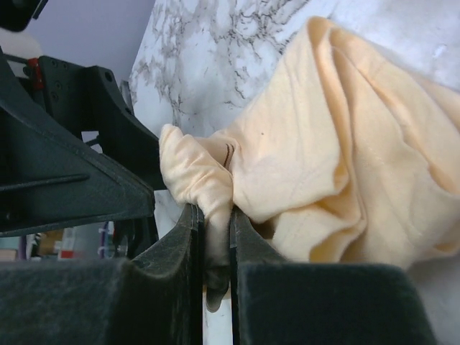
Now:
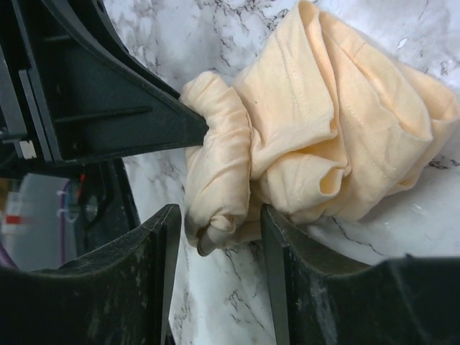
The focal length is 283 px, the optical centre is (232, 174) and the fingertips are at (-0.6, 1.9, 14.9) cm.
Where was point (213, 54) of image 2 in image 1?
[228, 87]
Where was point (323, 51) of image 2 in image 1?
[333, 76]
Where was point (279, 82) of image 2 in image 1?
[286, 112]
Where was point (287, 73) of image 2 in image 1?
[293, 103]
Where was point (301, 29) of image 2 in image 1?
[309, 52]
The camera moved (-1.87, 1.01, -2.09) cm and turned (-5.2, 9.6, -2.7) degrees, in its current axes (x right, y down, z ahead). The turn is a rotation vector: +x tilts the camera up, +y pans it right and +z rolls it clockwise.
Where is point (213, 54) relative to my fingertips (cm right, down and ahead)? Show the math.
Same point in image 1: (228, 87)
Lens distortion: small
Without the rotation = (228, 87) rotated by (5.2, -9.6, 2.7) degrees = (184, 55)
Disparity in x = 184 - 213 = -29 px
Pixels from centre = 184 - 232 = -48 px
Depth = (focal length * move right - pixels from centre * move ahead) / disparity = (283 * (-1.87) - (-48) * (-2.09)) / (-29) = (-529.21 - 100.32) / (-29) = -629.53 / (-29) = 21.7 cm
Right of the camera = (x - centre x) * depth / focal length = (213 - 232) * 21.7 / 283 = -1.5 cm
Down from the camera = (y - centre y) * depth / focal length = (54 - 174) * 21.7 / 283 = -9.2 cm
Offset = (right, down, depth) - fingertips = (-1.5, -9.2, 21.7) - (-0.6, 1.9, 14.9) = (-0.9, -11.1, 6.8) cm
Would closing now pinch that exact spot? no
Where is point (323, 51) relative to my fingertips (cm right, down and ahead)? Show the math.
Same point in image 1: (333, 76)
Lens distortion: small
Without the rotation = (333, 76) rotated by (5.2, -9.6, 2.7) degrees = (290, 55)
Disparity in x = 290 - 323 = -33 px
Pixels from centre = 290 - 232 = 58 px
Depth = (focal length * move right - pixels from centre * move ahead) / disparity = (283 * (-1.87) - 58 * (-2.09)) / (-33) = (-529.21 - (-121.22)) / (-33) = -407.99 / (-33) = 12.4 cm
Right of the camera = (x - centre x) * depth / focal length = (323 - 232) * 12.4 / 283 = 4.0 cm
Down from the camera = (y - centre y) * depth / focal length = (51 - 174) * 12.4 / 283 = -5.4 cm
Offset = (right, down, depth) - fingertips = (4.0, -5.4, 12.4) - (-0.6, 1.9, 14.9) = (4.6, -7.3, -2.5) cm
Would closing now pinch that exact spot? no
